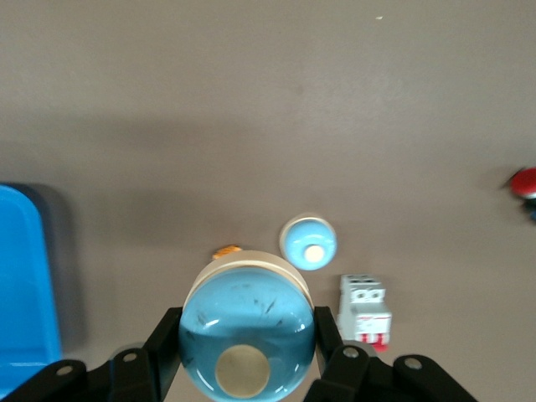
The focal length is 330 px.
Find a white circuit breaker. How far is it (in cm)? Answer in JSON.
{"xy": [364, 311], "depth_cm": 35.4}
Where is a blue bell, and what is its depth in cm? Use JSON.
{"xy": [248, 331], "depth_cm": 12.0}
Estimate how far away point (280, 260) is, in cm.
15.1
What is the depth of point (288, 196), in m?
0.376
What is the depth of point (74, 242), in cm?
37.3
